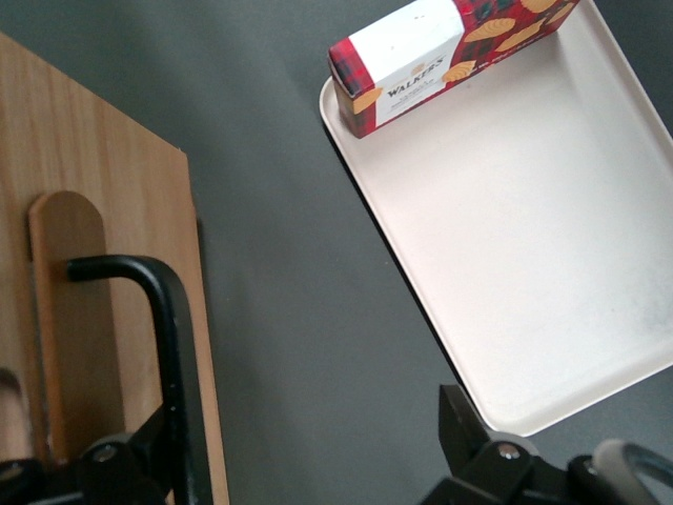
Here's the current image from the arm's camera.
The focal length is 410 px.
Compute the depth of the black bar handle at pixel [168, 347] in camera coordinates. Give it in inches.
4.8 inches

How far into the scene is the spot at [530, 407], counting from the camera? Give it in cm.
37.9 centimetres

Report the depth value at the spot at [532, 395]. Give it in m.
0.379 metres

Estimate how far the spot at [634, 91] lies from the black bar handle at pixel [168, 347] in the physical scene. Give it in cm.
44.3 centimetres

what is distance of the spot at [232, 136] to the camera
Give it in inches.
15.7 inches

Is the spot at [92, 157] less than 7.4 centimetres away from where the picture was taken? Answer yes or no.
No

